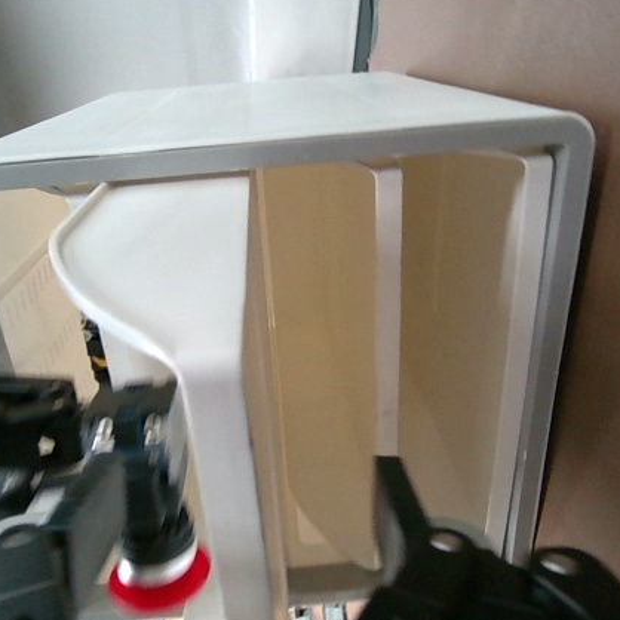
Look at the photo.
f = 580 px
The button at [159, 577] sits 19.6 cm from the camera.
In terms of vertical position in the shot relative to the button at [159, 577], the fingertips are further up.
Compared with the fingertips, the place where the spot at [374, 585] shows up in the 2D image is lower.
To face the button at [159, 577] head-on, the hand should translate 3.2 cm to the left and 4.2 cm down.
